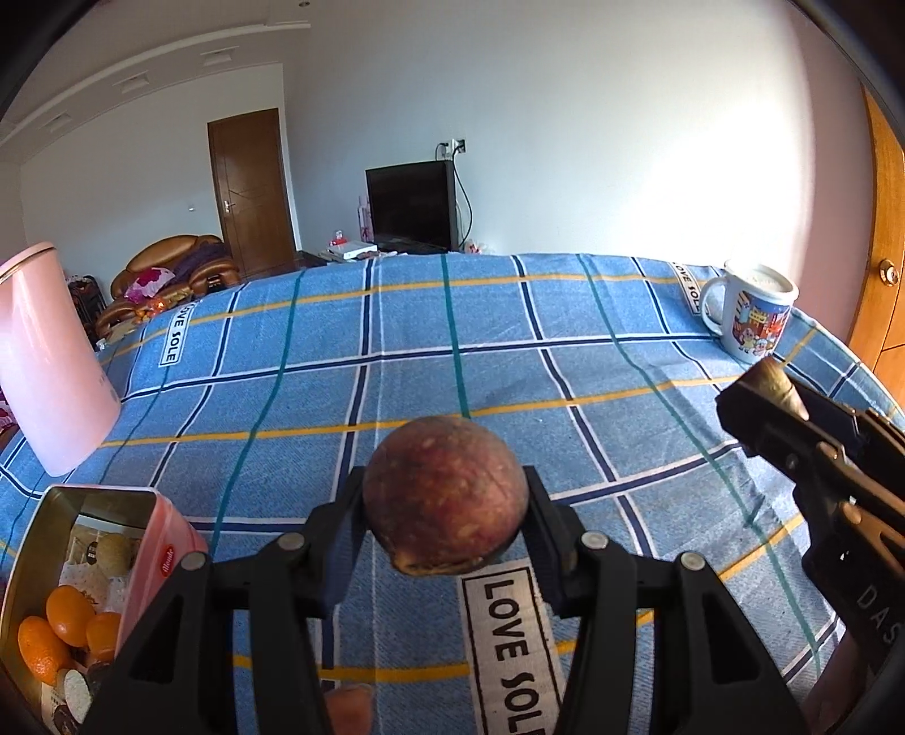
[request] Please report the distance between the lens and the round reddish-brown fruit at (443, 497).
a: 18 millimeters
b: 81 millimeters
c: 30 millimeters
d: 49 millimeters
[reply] b
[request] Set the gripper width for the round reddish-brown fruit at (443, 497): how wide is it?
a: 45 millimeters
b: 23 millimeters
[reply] a
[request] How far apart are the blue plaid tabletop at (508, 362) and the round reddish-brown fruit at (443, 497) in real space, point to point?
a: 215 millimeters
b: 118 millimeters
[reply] a
